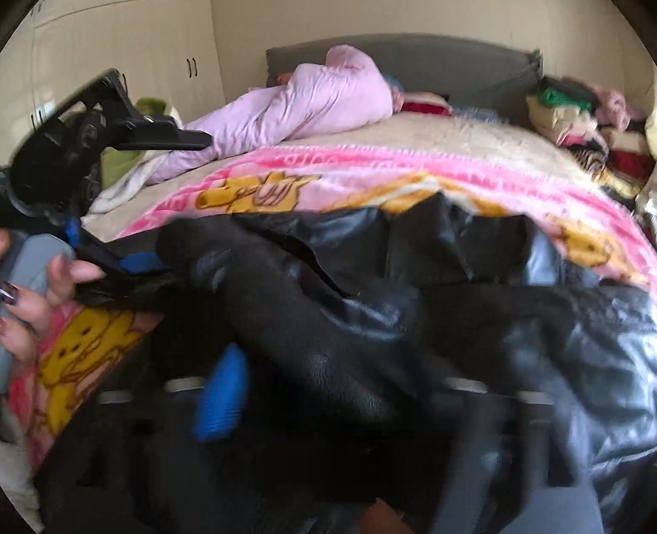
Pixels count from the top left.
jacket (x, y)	(476, 277)
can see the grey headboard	Y
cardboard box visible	N
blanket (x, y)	(370, 175)
